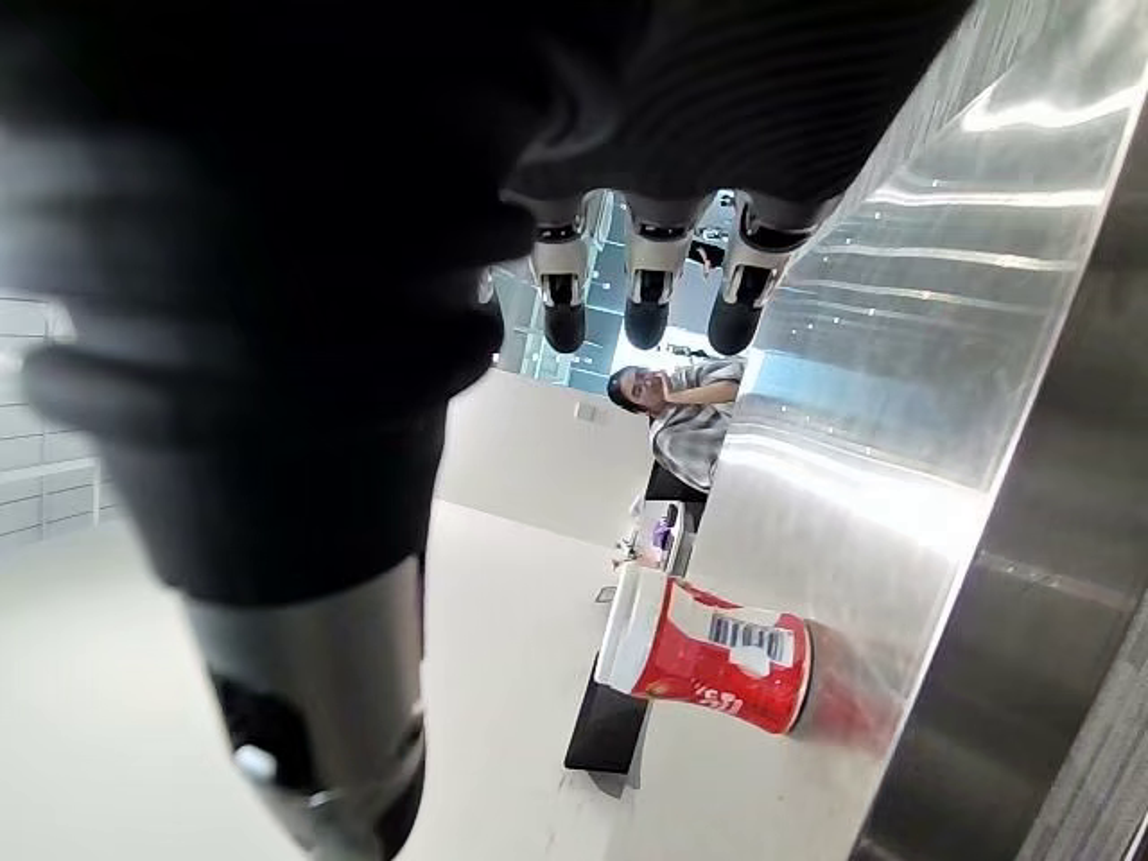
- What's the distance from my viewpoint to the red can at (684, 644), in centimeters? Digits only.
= 23.8
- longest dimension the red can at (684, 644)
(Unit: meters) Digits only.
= 0.091
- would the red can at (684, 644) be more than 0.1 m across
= No
